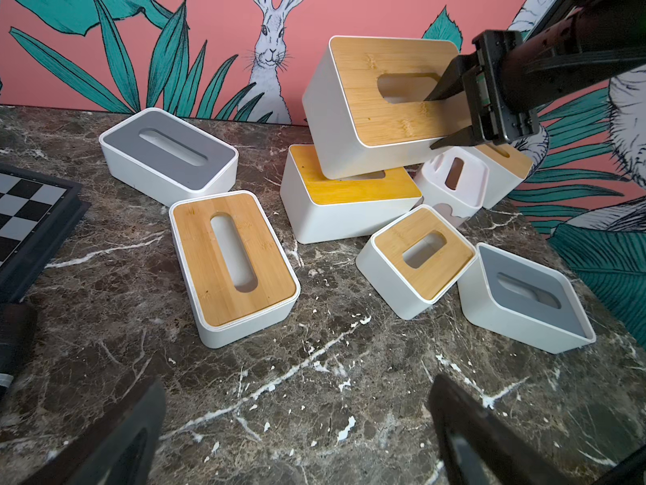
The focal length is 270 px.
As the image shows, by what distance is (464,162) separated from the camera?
609 millimetres

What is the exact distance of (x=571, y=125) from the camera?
2.308ft

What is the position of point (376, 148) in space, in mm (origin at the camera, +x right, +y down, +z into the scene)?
(55, -95, 296)

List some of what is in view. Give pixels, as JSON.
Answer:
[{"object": "tilted bamboo box", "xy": [379, 93]}]

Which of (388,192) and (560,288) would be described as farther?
(560,288)

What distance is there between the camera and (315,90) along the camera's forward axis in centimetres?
33.7

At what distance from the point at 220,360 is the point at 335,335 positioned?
0.508 ft

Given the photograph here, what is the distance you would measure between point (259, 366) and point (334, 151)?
260mm

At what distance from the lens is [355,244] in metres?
0.49

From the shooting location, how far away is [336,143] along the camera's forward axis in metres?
0.32

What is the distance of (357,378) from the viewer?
1.187 feet

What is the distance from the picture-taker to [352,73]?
0.982 feet

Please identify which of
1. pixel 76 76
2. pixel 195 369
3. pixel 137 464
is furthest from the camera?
pixel 76 76

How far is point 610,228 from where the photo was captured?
66.2 centimetres

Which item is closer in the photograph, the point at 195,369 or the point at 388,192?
the point at 195,369

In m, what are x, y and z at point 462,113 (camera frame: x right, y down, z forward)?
(0.166, -0.146, 0.346)

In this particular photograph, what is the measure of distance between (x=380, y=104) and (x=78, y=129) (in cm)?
51.0

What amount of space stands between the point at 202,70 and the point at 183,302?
1.460 feet
